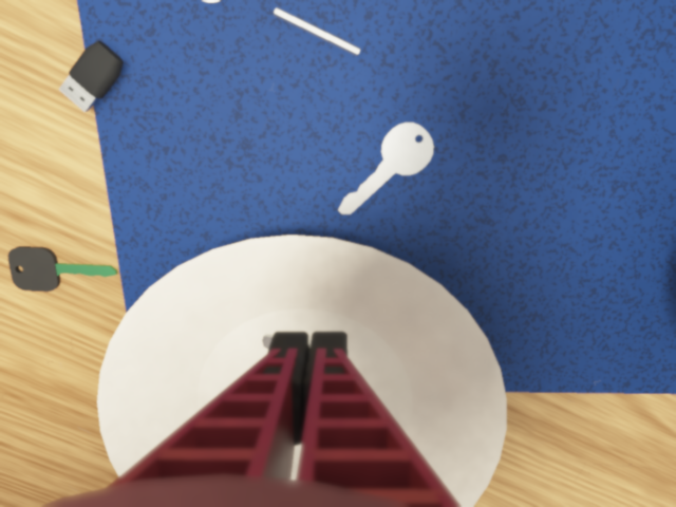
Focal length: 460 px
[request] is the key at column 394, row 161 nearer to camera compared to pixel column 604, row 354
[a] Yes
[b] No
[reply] [a]
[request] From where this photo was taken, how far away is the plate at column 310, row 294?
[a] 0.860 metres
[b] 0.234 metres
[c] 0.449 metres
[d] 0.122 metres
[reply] [b]
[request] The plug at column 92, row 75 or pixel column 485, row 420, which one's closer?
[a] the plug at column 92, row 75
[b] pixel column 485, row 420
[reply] [a]
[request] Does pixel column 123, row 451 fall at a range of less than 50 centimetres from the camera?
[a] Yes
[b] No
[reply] [a]
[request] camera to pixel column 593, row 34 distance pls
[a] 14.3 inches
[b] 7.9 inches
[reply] [b]
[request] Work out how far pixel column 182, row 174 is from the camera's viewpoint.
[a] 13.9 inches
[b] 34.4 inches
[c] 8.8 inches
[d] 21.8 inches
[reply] [c]
